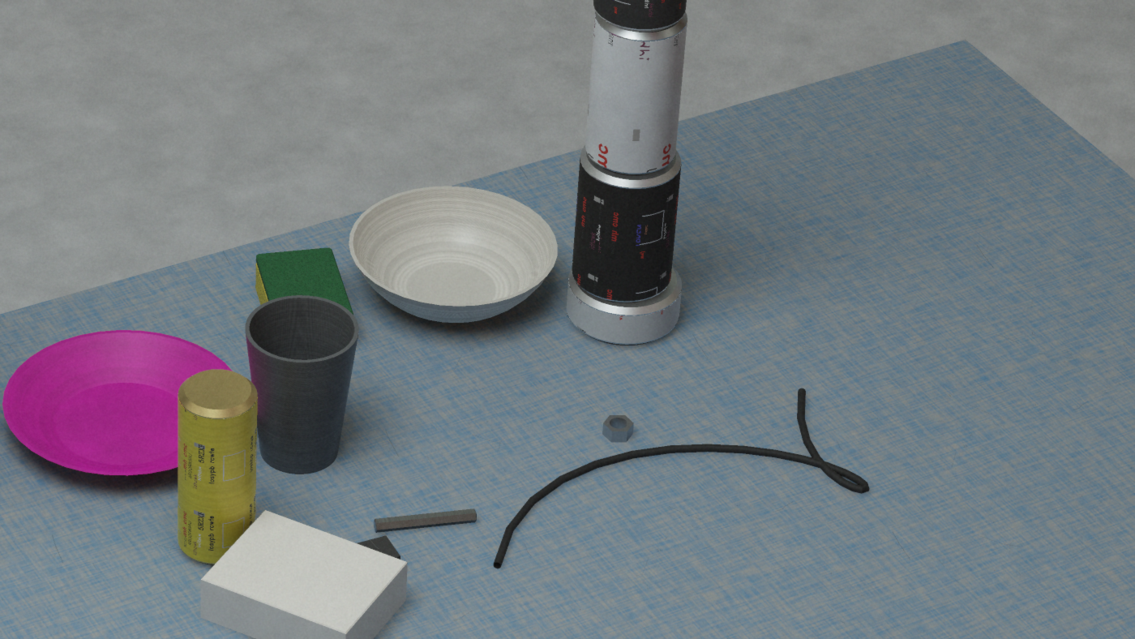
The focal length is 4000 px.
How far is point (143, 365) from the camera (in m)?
2.898
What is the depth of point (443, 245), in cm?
304.5
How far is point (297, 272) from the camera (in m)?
2.966
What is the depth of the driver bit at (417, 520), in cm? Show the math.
Actual size ≈ 7.2 cm
Edge pixels: (373, 525), (476, 515)
Size in the image = √((476 − 373)² + (525 − 515)²) = 103 px
Depth = focal length × actual size / size in the image = 4000 × 7.2 / 103 = 279.6 cm
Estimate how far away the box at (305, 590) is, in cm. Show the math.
Actual size ≈ 12.0 cm
Edge pixels: (220, 559), (387, 620)
Size in the image = √((387 − 220)² + (620 − 559)²) = 178 px
Depth = focal length × actual size / size in the image = 4000 × 12.0 / 178 = 269.7 cm
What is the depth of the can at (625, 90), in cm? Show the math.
Actual size ≈ 6.5 cm
Edge pixels: (590, 88), (680, 95)
Size in the image = √((680 − 590)² + (95 − 88)²) = 90 px
Depth = focal length × actual size / size in the image = 4000 × 6.5 / 90 = 288.9 cm
